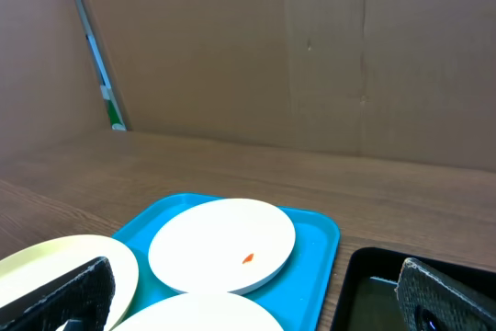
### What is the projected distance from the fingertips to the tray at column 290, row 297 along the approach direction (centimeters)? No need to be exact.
15 centimeters.

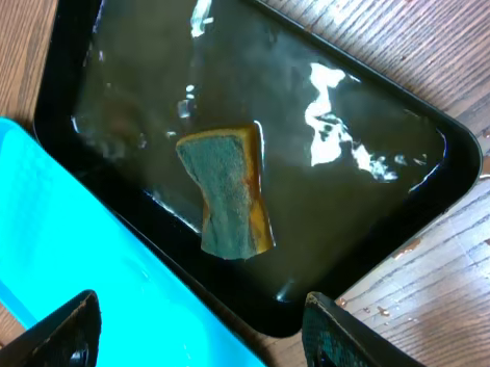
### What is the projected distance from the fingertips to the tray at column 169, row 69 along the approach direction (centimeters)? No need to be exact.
20 centimeters.

